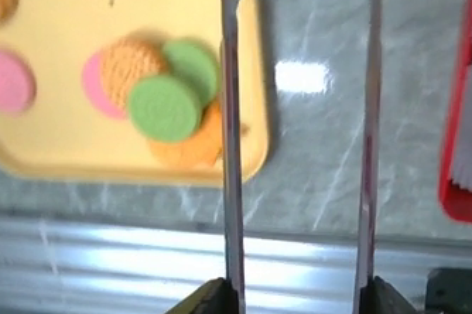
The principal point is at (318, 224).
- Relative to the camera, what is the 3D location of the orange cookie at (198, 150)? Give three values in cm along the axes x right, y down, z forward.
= (-7.7, -4.8, 36.2)
